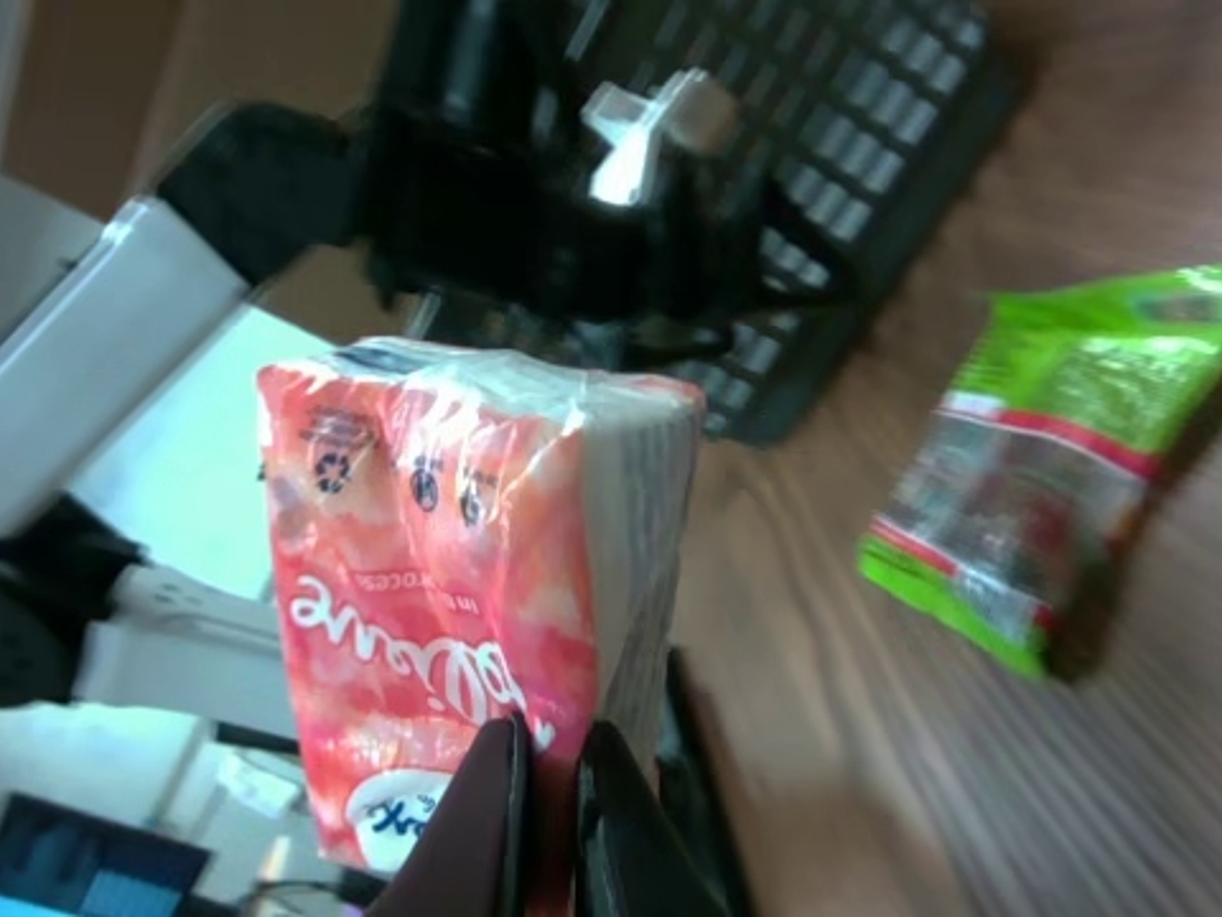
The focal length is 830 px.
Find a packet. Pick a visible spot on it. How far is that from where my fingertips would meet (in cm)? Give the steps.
Where the fingertips would meet: pixel (553, 759), depth ≈ 9.5 cm
Packet: pixel (1090, 370), depth ≈ 35.6 cm
Ahead = object depth - fingertip depth = 35.6 - 9.5 = 26.1 cm
Right of the fingertips ≈ 23.3 cm
Down from the fingertips ≈ -7.2 cm
Straight-line distance = sqrt(ahead^2 + right^2 + down^2) = sqrt(26.1^2 + 23.3^2 + (-7.2)^2) = 35.7 cm
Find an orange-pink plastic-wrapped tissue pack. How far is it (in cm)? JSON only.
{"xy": [479, 472], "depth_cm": 9.1}
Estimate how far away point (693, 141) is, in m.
0.391
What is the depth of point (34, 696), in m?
0.374
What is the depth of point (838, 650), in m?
0.462
